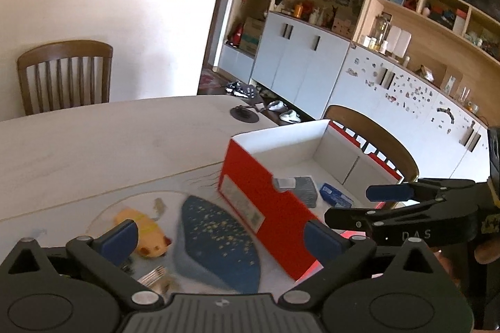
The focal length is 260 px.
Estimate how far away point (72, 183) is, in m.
0.375
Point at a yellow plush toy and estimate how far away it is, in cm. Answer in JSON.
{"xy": [148, 234], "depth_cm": 29.4}
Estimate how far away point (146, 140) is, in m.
0.512
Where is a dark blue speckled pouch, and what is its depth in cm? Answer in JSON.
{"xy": [220, 240], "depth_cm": 36.0}
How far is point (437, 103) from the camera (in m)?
1.312
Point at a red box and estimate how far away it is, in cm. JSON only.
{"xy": [258, 206], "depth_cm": 35.8}
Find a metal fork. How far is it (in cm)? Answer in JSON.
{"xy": [153, 275], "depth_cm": 27.3}
